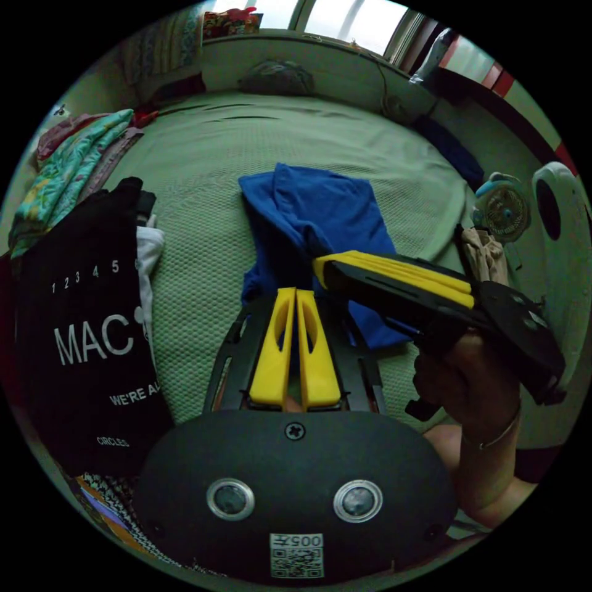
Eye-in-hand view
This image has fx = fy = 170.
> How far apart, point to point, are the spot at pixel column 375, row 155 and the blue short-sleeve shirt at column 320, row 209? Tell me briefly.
roughly 38.8 centimeters
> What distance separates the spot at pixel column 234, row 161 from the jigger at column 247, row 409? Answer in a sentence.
I can't find the jigger in this picture.
